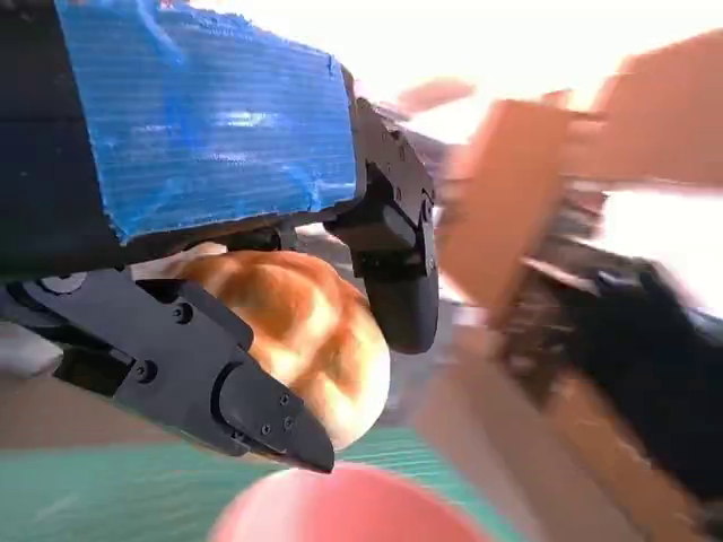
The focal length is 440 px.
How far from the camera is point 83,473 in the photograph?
13.54 inches

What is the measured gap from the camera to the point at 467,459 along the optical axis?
1905 mm

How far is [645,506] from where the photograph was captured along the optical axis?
6.142ft

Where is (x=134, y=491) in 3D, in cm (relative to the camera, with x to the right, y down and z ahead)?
(-17.7, 17.2, 34.6)

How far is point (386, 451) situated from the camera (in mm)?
527

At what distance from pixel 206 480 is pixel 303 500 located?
0.136 metres

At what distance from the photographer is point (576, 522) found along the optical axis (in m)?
1.730

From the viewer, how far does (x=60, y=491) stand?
323 mm

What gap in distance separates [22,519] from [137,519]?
0.070 m

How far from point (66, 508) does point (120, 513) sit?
0.035 metres

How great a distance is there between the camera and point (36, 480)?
32.5 cm

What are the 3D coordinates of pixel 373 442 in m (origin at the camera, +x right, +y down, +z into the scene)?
(0.016, 0.204, 0.536)

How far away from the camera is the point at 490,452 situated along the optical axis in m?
2.026

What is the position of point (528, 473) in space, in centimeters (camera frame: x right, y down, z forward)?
(74.7, 88.9, 195.4)

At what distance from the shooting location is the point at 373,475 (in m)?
0.313

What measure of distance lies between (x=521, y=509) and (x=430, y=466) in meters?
1.445
